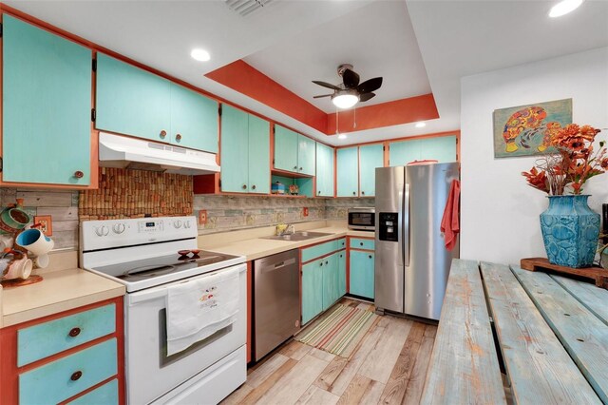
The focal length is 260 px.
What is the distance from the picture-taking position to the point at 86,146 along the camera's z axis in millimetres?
1501

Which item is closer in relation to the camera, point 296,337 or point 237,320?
point 237,320

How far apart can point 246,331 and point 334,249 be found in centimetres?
157

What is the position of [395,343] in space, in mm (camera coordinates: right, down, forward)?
(865, 1330, 2459)

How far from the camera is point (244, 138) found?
2.46 meters

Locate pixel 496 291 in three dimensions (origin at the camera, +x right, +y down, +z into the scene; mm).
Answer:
(920, 425, 1247)

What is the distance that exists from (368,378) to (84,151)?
2.43 m

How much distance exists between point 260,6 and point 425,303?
2.98 meters

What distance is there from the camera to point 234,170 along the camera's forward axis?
234 centimetres

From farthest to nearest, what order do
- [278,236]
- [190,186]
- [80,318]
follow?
[278,236] → [190,186] → [80,318]

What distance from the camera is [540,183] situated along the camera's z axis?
1.50 m

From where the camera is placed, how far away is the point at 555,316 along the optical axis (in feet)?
3.12

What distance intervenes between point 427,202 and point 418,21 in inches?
73.0

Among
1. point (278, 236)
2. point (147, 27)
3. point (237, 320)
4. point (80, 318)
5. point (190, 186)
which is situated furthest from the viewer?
point (278, 236)

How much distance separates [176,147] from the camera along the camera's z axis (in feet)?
6.27

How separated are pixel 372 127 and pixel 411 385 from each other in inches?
102

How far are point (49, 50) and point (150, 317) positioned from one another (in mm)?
1481

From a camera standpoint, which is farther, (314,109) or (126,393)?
(314,109)

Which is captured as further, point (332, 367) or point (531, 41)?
point (332, 367)

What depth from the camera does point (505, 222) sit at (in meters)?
1.78

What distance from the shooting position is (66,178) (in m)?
1.43

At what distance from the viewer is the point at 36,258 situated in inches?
57.1

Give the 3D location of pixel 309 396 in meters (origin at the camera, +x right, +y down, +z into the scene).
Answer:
(0.04, 1.33, 1.79)
